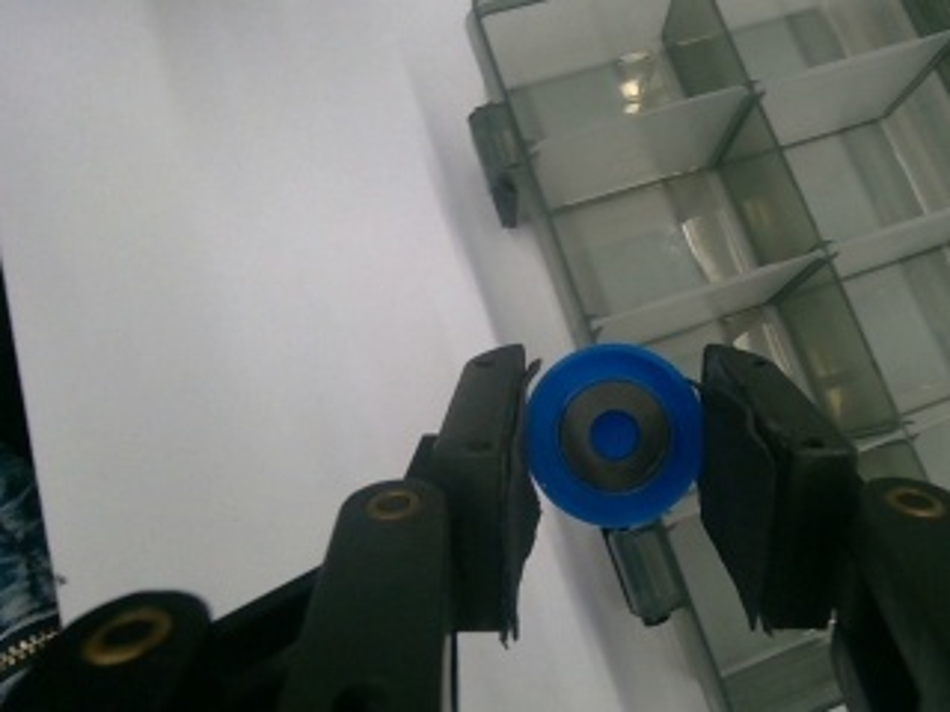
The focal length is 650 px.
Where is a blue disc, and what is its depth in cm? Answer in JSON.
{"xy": [639, 425], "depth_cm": 9.3}
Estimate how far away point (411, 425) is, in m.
0.188
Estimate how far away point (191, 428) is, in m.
0.185
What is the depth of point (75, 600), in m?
0.173
